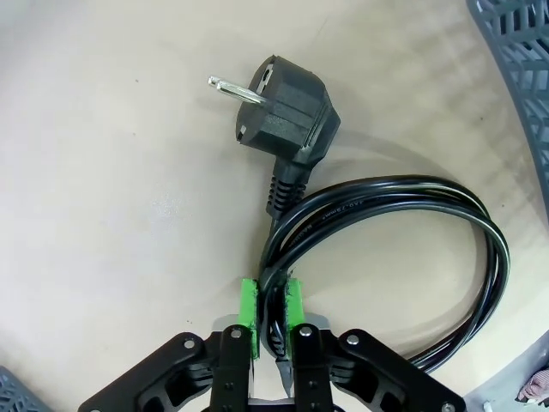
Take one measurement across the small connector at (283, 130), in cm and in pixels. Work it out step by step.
Actual size ≈ 3.5 cm
Edge pixels: (250, 146), (333, 108)
Size in the image = √((333 - 250)² + (146 - 108)²) = 91 px
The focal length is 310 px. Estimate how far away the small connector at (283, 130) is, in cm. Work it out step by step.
Depth = focal length × actual size / size in the image = 310 × 3.5 / 91 = 11.9 cm
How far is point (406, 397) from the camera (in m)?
0.075
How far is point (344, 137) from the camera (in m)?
0.143
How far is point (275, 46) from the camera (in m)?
0.129
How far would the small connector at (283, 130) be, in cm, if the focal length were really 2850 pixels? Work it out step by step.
Depth = focal length × actual size / size in the image = 2850 × 3.5 / 91 = 109.6 cm
